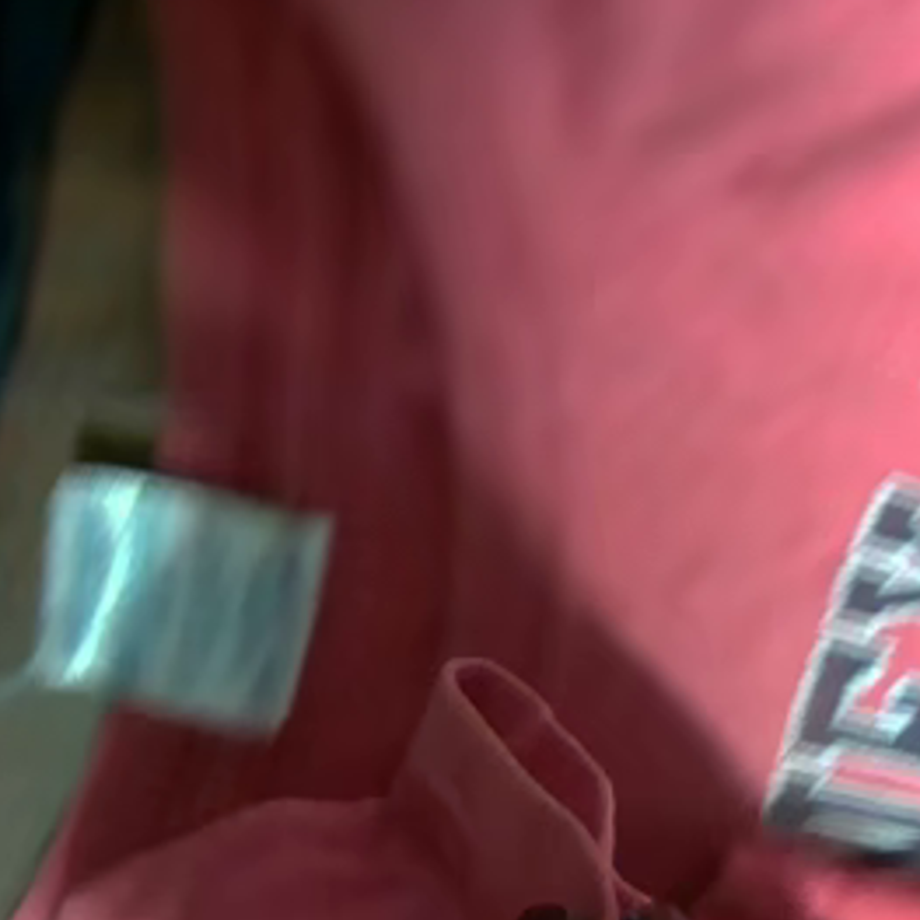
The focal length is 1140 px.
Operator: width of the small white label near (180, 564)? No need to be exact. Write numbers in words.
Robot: Four centimetres
